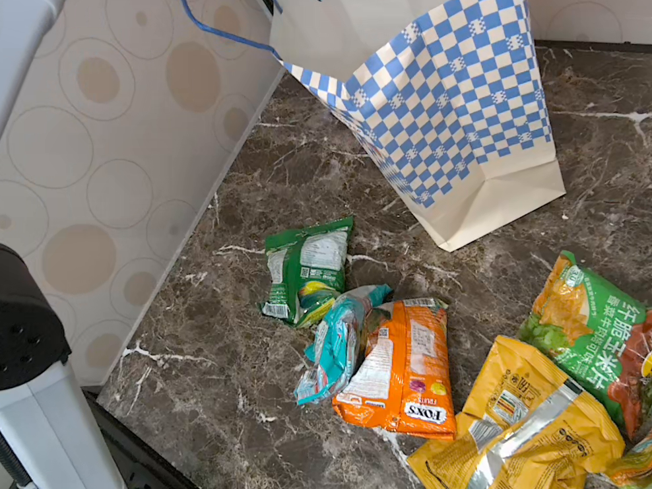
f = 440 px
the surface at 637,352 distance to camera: 14.4 inches
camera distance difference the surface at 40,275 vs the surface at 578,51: 4.4 inches
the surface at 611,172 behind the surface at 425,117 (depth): 4.3 inches
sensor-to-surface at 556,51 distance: 23.8 inches
